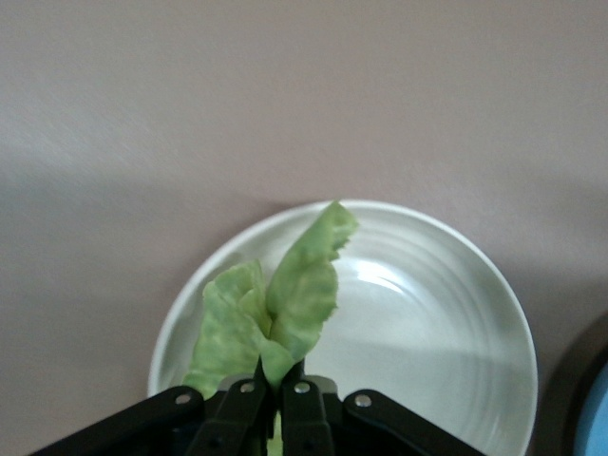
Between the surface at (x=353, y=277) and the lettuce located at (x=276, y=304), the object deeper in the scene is the surface at (x=353, y=277).
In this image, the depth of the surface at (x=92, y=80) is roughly nineteen centimetres.
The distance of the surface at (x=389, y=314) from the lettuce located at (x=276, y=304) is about eight centimetres.
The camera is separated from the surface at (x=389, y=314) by twenty centimetres.
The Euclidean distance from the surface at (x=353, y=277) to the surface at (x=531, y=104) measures fifteen centimetres.
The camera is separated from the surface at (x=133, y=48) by nineteen centimetres.
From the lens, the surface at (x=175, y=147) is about twenty centimetres away.
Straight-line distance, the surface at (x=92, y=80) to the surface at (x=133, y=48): three centimetres.
